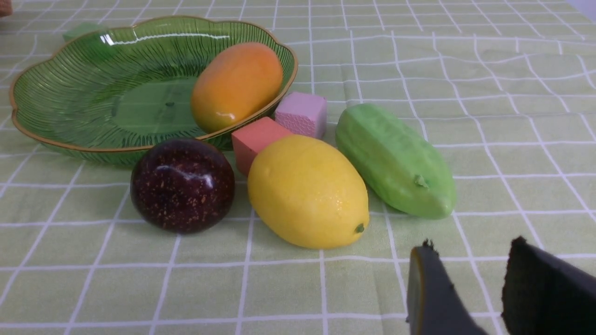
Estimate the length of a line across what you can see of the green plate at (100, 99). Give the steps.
Real span: about 24.3 cm
Opposite edges: (12, 112), (297, 67)
Span in the image = sqrt((297 - 12)^2 + (112 - 67)^2) = 289 px
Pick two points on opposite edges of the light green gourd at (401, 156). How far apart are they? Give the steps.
Real span: about 5.4 cm
Opposite edges: (373, 190), (419, 136)
Span in the image = sqrt((419 - 373)^2 + (190 - 136)^2) = 71 px
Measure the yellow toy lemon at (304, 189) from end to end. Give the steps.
Real span: about 8.6 cm
Opposite edges: (264, 149), (356, 241)
Span in the image = sqrt((356 - 264)^2 + (241 - 149)^2) = 130 px
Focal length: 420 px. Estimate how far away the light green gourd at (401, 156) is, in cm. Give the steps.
Distance from the camera = focal length * real span / span in the image = 420 * 5.4 / 71 = 31.9 cm
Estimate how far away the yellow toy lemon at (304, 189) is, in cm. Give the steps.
Distance from the camera = focal length * real span / span in the image = 420 * 8.6 / 130 = 27.8 cm
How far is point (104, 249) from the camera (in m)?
0.29
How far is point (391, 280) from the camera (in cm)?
27.0
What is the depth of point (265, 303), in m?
0.26
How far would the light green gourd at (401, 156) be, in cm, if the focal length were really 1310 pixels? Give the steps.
Distance from the camera = focal length * real span / span in the image = 1310 * 5.4 / 71 = 99.6 cm
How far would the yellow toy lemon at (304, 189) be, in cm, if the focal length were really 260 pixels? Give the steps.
Distance from the camera = focal length * real span / span in the image = 260 * 8.6 / 130 = 17.2 cm
